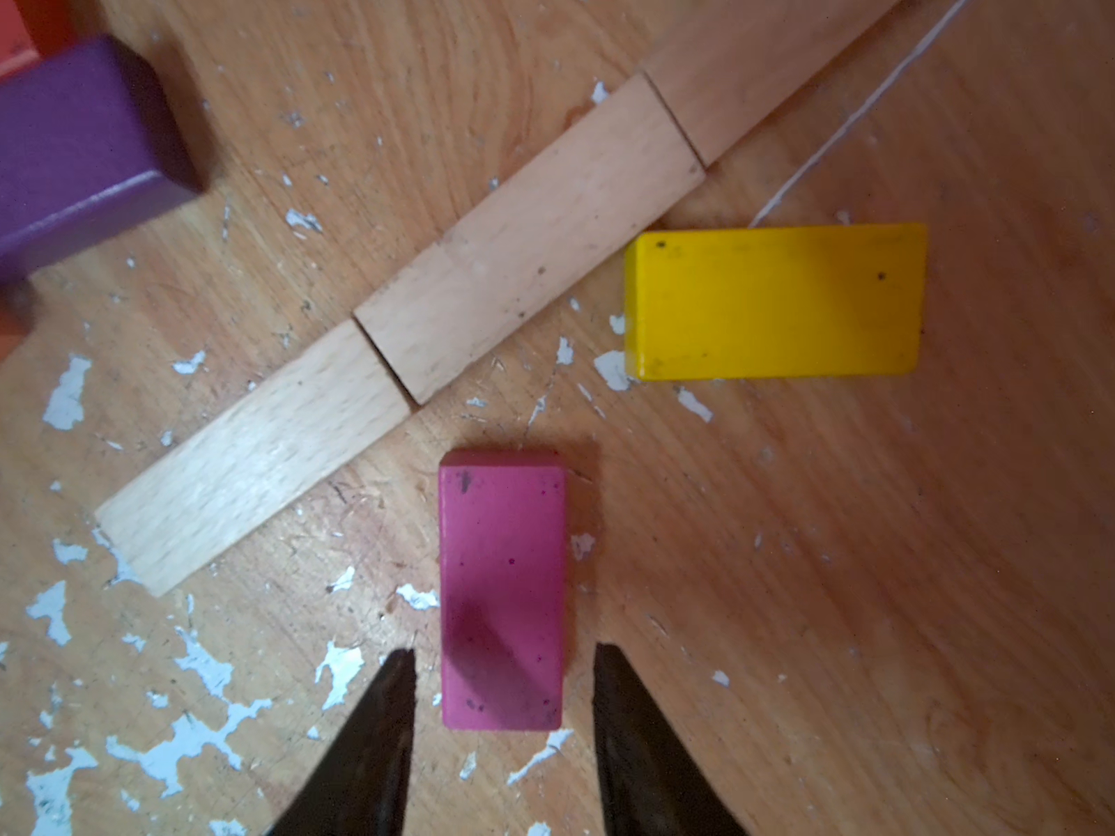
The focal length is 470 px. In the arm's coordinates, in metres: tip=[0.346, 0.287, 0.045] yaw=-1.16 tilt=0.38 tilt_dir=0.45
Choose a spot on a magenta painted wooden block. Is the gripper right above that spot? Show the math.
Magenta painted wooden block: at (503, 492)
Spot straight below the gripper: (509, 652)
Offset right in the image ≈ -0.002 m
Offset up in the image ≈ 0.033 m
Image right, in the arm's axes = (cos(yaw), sin(yaw)) = (cos(-1.16), sin(-1.16)) = (0.399, -0.917)
Image up, in the arm's axes = (-sin(yaw), cos(yaw)) = (0.917, 0.399)
Move = offset right × image right + offset up × image up = -0.002 × (0.399, -0.917) + 0.033 × (0.917, 0.399) = (0.029, 0.015) m
Goal = tip + move = (0.346, 0.287) + (0.029, 0.015) = (0.375, 0.302) m
Length of the move = √(0.029² + 0.015²) = 0.033 m
Lined up (within 0.02 m)? 0.033 ≥ 0.02, so no
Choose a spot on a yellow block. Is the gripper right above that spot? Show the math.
Yellow block: at (745, 303)
Spot straight below the gripper: (509, 652)
Offset right in the image ≈ 0.050 m
Offset up in the image ≈ 0.071 m
Image right, in the arm's axes = (cos(yaw), sin(yaw)) = (cos(-1.16), sin(-1.16)) = (0.399, -0.917)
Image up, in the arm's axes = (-sin(yaw), cos(yaw)) = (0.917, 0.399)
Move = offset right × image right + offset up × image up = 0.050 × (0.399, -0.917) + 0.071 × (0.917, 0.399) = (0.085, -0.018) m
Goal = tip + move = (0.346, 0.287) + (0.085, -0.018) = (0.431, 0.269) m
Length of the move = √(0.085² + (-0.018)²) = 0.087 m
Lined up (within 0.02 m)? 0.087 ≥ 0.02, so no
